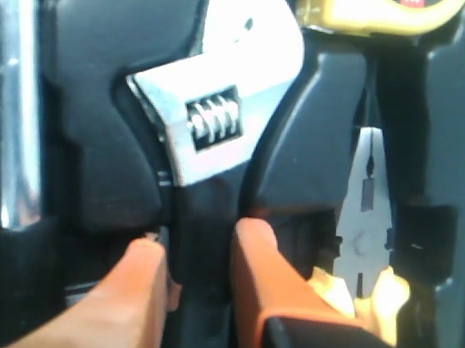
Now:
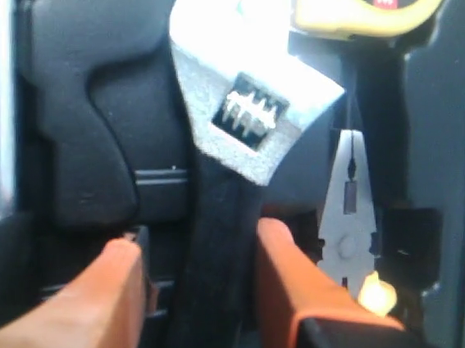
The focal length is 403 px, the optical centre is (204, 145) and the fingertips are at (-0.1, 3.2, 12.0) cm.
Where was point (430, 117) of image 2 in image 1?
[453, 115]
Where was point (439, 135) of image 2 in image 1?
[460, 133]
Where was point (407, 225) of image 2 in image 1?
[422, 221]
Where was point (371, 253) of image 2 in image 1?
[386, 248]
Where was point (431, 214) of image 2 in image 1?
[447, 212]
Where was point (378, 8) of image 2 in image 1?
[405, 6]
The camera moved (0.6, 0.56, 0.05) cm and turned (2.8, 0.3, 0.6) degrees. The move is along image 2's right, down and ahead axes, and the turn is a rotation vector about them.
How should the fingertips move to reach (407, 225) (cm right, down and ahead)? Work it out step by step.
Match in image 1: (422, 221)
Lens distortion: small
With the camera's turn undone = (422, 221) rotated by (-2.8, -0.3, -0.6) degrees = (422, 239)
Shift in x = 422 - 407 = 15 px
Pixels from centre = 422 - 204 = 218 px
Depth = (focal length × move right - pixels from centre × move ahead) / shift = (403 × 0.6 - 218 × 0.05) / 15 = (241.8 - 10.9) / 15 = 230.9 / 15 = 15.4 cm
Right of the camera = (x - centre x) × depth / focal length = (407 - 204) × 15.4 / 403 = 7.8 cm
Down from the camera = (y - centre y) × depth / focal length = (225 - 145) × 15.4 / 403 = 3.1 cm
From the fingertips = (right, down, depth) - fingertips = (7.8, 3.1, 15.4) - (-0.1, 3.2, 12.0) = (7.9, -0.1, 3.4) cm
Is that point where the fingertips would close? no
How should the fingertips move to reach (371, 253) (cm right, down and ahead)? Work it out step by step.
Match in image 1: (386, 248)
Lens distortion: small
With the camera's turn undone = (386, 248) rotated by (-2.8, -0.3, -0.6) degrees = (387, 267)
Shift in x = 387 - 371 = 16 px
Pixels from centre = 387 - 204 = 183 px
Depth = (focal length × move right - pixels from centre × move ahead) / shift = (403 × 0.6 - 183 × 0.05) / 16 = (241.8 - 9.15) / 16 = 232.65 / 16 = 14.5 cm
Right of the camera = (x - centre x) × depth / focal length = (371 - 204) × 14.5 / 403 = 6.0 cm
Down from the camera = (y - centre y) × depth / focal length = (253 - 145) × 14.5 / 403 = 3.9 cm
From the fingertips = (right, down, depth) - fingertips = (6.0, 3.9, 14.5) - (-0.1, 3.2, 12.0) = (6.1, 0.7, 2.5) cm
Is that point where the fingertips would close? no
